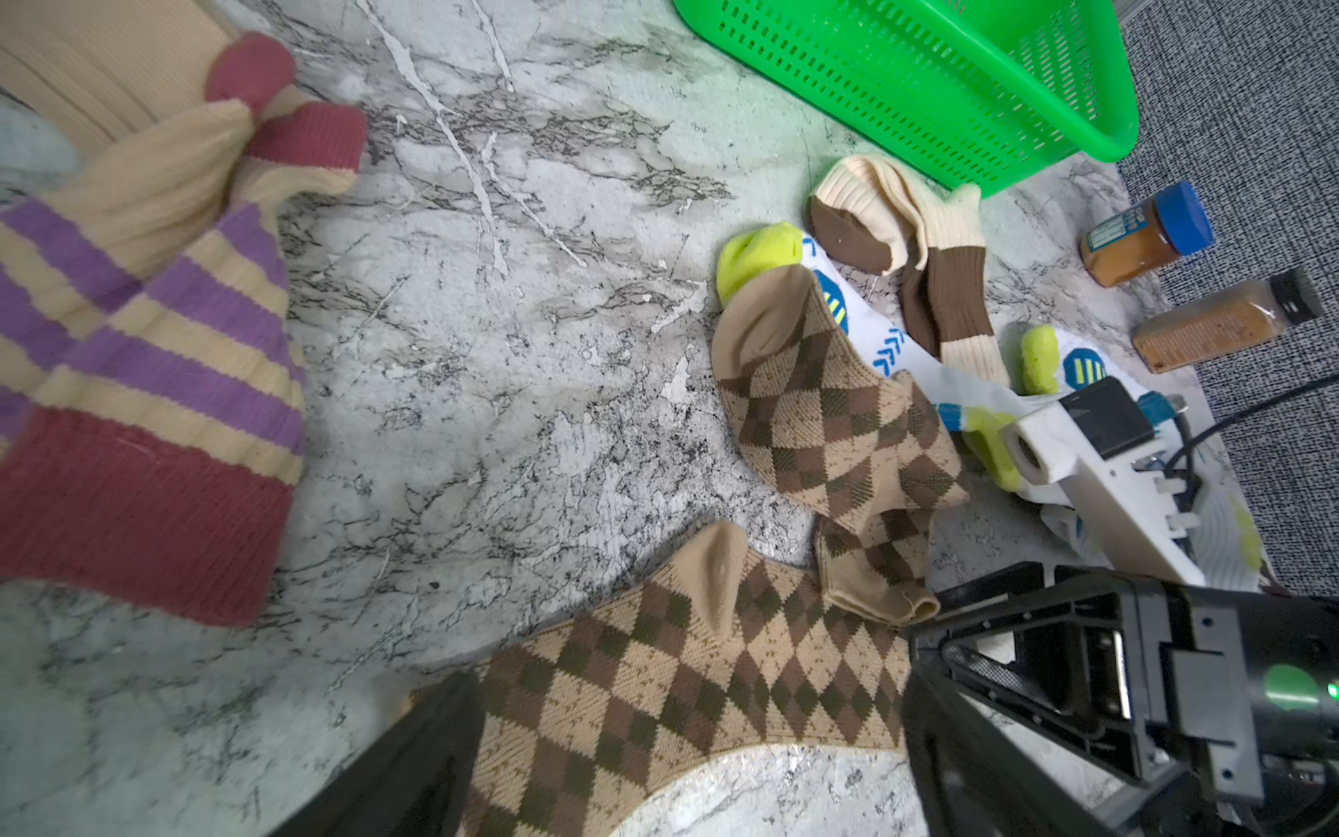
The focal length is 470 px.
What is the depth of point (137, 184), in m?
0.134
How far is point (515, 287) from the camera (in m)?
0.221
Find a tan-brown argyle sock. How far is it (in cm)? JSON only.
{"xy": [844, 437], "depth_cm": 21.0}
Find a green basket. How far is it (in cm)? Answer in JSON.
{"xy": [987, 88], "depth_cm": 30.0}
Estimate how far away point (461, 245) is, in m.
0.215
